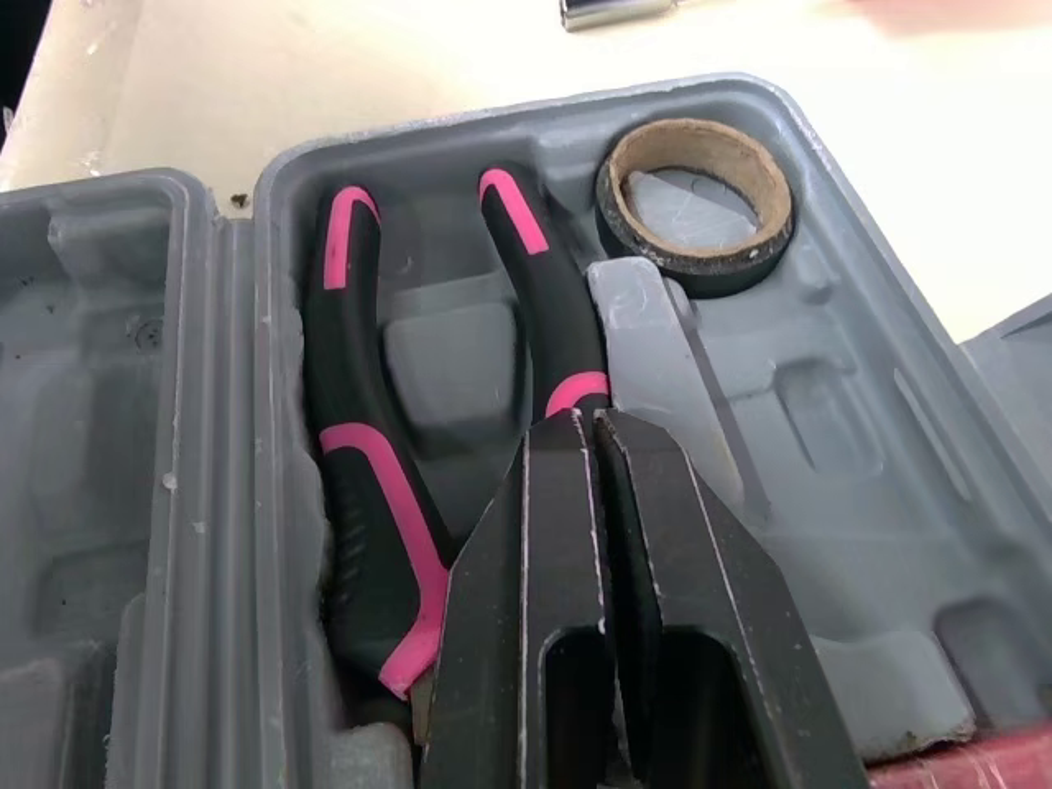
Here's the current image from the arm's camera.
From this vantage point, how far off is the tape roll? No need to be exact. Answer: 133 mm
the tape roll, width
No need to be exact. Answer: 39 mm
